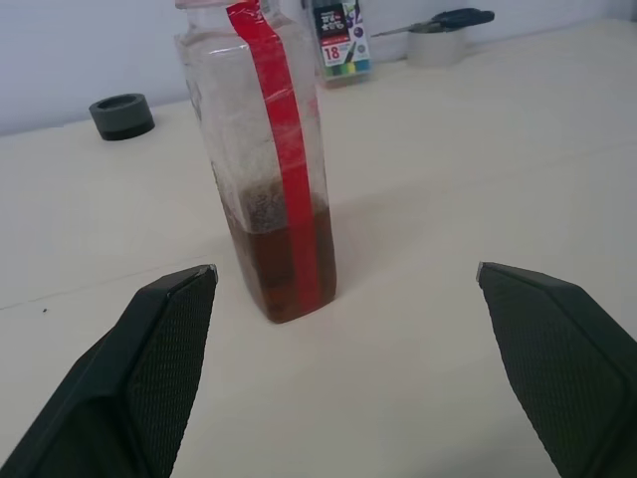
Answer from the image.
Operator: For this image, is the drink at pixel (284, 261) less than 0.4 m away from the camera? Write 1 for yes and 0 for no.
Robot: 1
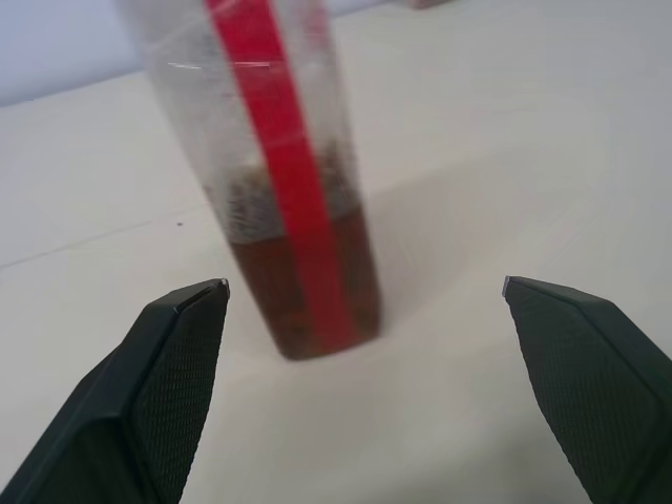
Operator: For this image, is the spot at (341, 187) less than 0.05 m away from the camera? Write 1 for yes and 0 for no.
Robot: 0
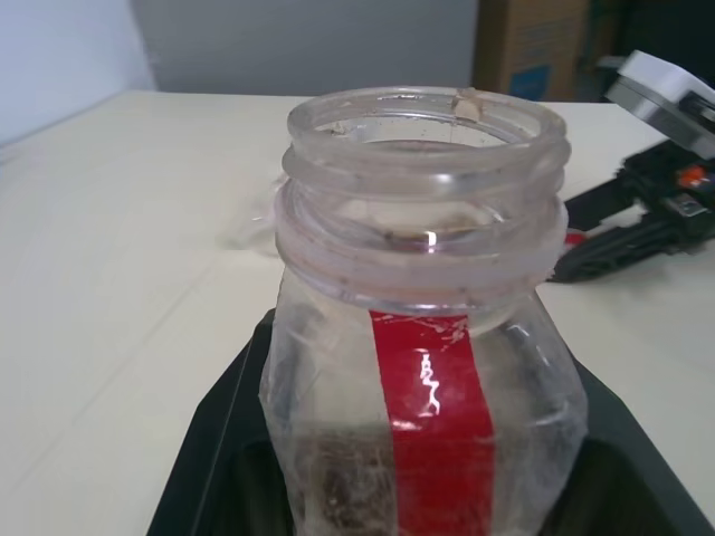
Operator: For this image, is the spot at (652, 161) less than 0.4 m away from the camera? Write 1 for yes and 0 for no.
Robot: 1
